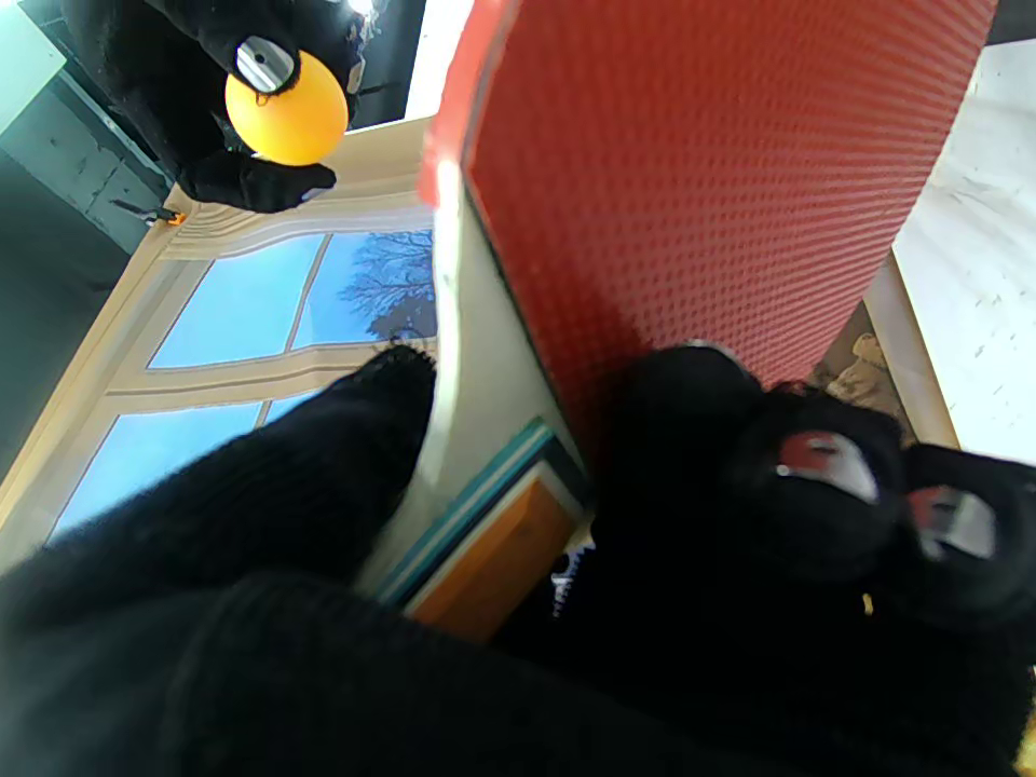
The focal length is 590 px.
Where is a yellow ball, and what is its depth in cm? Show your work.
Pixel: (292, 122)
Edge pixels: (237, 131), (345, 95)
Size in the image = √((345 - 237)² + (131 - 95)²) = 114 px
True size ≈ 3.9 cm
Depth = focal length × true size / size in the image = 590 × 3.9 / 114 = 20.2 cm
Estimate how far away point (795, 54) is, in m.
0.097
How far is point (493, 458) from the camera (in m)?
0.077
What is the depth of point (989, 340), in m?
0.381
